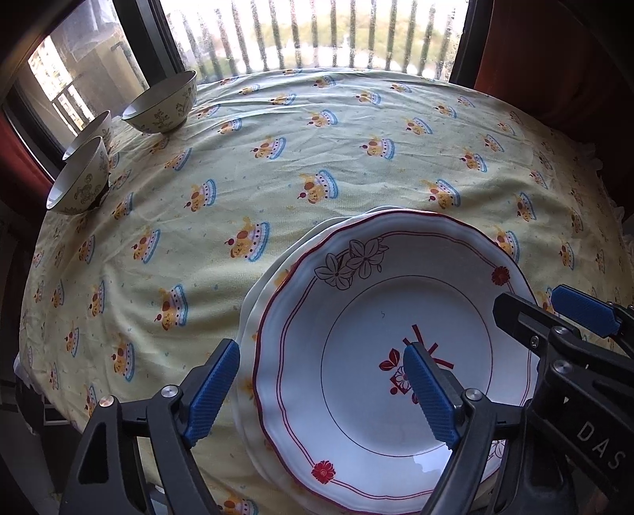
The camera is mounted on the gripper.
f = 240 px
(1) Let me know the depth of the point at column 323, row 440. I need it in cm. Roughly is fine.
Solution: Roughly 11 centimeters.
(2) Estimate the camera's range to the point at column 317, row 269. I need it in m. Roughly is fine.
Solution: Roughly 0.13 meters.
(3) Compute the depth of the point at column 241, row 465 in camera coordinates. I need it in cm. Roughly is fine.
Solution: Roughly 13 centimeters.
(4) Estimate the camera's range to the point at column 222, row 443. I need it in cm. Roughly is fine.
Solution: Roughly 14 centimeters.
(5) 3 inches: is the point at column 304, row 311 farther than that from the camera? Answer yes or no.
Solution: Yes.
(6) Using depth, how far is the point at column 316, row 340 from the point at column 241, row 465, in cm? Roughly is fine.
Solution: Roughly 12 centimeters.
